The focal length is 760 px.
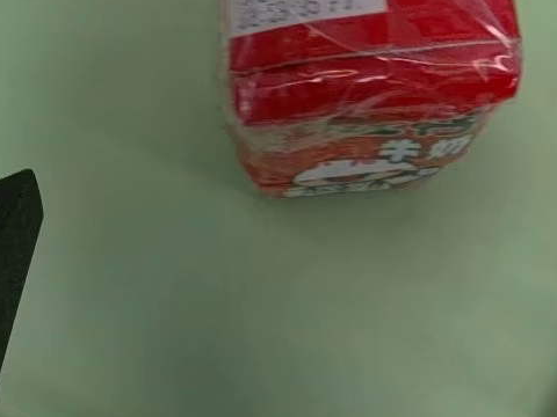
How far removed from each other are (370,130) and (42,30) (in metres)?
0.119

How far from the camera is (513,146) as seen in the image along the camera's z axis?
0.209 metres

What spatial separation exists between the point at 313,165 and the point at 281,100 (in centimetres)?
4.0

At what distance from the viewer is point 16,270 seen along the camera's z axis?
0.355 feet

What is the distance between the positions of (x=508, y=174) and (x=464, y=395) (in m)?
0.062

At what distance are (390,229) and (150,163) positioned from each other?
0.069 meters

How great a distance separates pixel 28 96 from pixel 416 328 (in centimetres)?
12.6

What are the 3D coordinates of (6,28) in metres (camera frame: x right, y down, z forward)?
(-0.077, -0.051, 0.212)

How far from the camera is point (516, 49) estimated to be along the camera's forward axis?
12.1 centimetres

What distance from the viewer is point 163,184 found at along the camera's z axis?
209mm

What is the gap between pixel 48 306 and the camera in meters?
0.208

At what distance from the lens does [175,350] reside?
20.7 cm

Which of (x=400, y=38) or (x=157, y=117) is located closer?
(x=400, y=38)

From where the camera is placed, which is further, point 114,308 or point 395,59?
point 114,308

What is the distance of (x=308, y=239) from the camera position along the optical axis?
0.683 feet

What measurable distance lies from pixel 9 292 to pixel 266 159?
0.193 ft

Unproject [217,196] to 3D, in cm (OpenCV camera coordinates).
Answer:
(-1.7, -0.3, 20.9)

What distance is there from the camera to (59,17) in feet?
0.695

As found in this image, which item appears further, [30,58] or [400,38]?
[30,58]

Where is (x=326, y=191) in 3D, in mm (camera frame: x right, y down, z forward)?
(12, -4, 193)

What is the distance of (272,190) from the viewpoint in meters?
0.188
